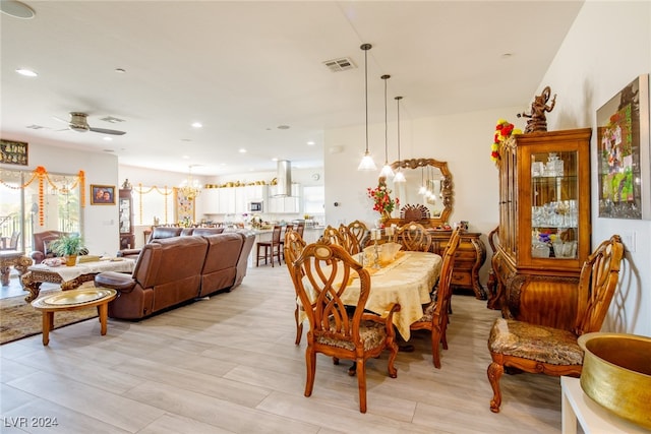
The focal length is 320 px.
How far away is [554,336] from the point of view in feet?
6.53

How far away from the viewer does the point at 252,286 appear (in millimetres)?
5520

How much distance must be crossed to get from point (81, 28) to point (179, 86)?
48.7 inches

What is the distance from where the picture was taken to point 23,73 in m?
3.42

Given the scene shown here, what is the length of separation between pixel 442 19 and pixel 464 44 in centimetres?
50

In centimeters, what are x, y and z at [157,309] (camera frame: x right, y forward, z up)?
(-202, 384, -111)

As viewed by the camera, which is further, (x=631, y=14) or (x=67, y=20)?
(x=67, y=20)

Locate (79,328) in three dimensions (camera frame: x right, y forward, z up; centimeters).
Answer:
(-271, 353, -123)

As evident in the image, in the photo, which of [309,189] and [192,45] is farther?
[309,189]

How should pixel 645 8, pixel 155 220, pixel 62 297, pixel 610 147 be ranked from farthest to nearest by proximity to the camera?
pixel 155 220 → pixel 62 297 → pixel 610 147 → pixel 645 8

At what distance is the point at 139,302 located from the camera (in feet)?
11.9

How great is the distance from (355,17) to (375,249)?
2005 mm

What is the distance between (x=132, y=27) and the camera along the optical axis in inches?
104

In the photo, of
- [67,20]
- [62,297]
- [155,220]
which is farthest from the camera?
[155,220]

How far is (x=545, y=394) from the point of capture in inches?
85.7

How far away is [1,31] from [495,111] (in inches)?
225

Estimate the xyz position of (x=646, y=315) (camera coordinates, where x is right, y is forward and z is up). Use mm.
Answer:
(1753, 1747, -539)

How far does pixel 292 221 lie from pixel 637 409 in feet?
32.5

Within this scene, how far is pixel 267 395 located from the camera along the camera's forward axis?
7.26ft

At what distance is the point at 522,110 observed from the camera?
4746 mm

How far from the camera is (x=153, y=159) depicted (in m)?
8.55

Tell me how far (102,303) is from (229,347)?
4.67 ft

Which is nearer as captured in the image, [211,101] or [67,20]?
[67,20]
